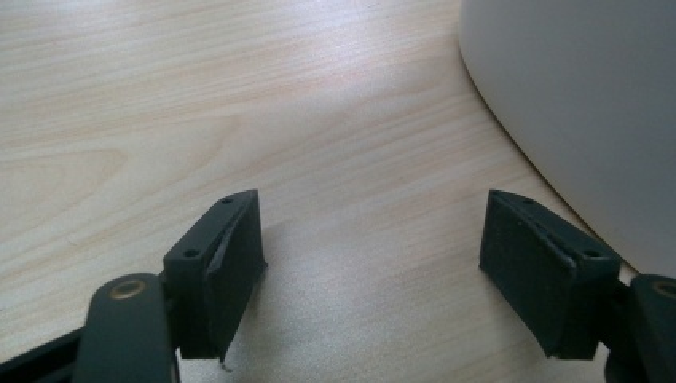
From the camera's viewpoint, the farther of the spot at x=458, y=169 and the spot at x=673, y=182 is the spot at x=458, y=169.
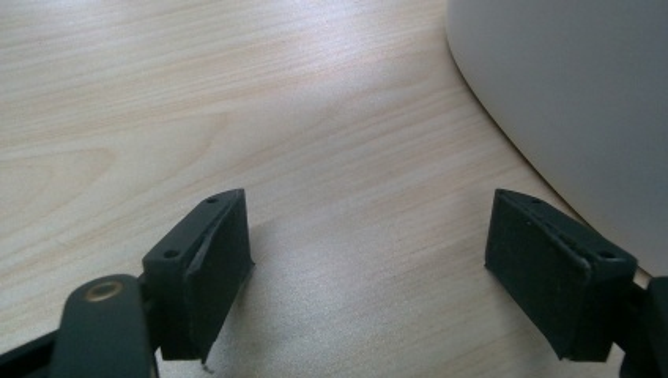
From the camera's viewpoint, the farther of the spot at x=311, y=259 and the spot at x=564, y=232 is the spot at x=311, y=259.
